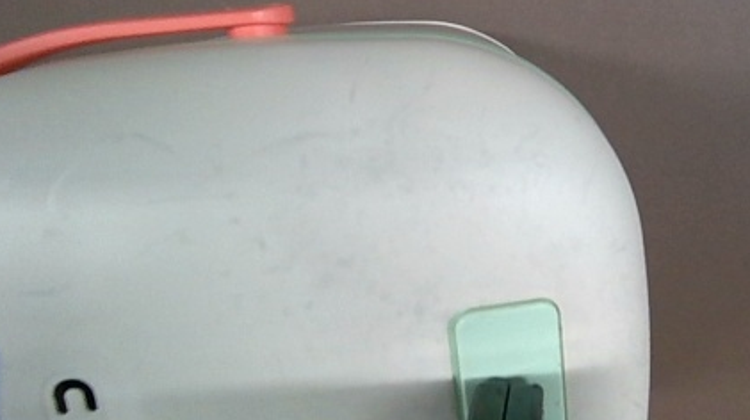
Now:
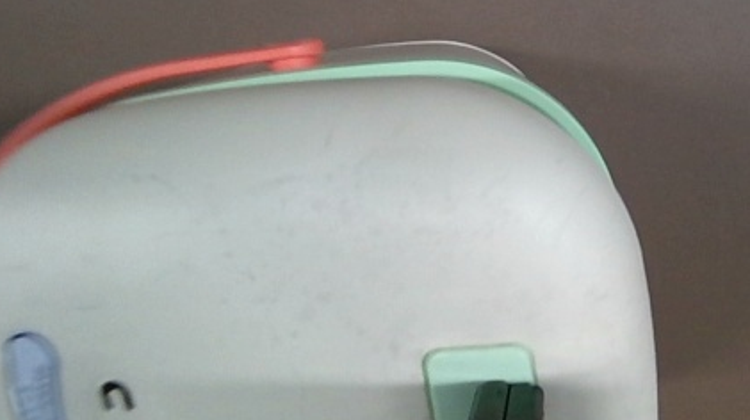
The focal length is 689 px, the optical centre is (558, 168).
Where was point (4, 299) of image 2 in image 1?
out of view
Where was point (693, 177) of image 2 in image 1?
[704, 185]
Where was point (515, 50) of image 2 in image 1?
[517, 37]
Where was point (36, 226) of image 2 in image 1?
out of view
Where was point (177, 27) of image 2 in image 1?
out of view
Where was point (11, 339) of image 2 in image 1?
out of view
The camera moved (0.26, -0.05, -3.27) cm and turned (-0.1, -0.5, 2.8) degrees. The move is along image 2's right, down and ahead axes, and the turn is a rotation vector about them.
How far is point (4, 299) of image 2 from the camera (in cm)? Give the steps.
Same point in image 1: out of view, so can't triangulate
Depth ~ 16.3 cm
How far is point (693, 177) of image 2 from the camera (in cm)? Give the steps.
Same point in image 1: (704, 185)
Lens distortion: small
Corrected for the turn = (704, 185) rotated by (0.1, 0.5, -2.8) degrees = (711, 177)
Shift in x = 711 - 693 = 18 px
Pixels from centre = 711 - 558 = 153 px
Depth = (focal length * move right - pixels from centre * move ahead) / shift = (689 * 0.26 - 153 * (-3.27)) / 18 = (179.14 - (-500.31)) / 18 = 679.45 / 18 = 37.7 cm
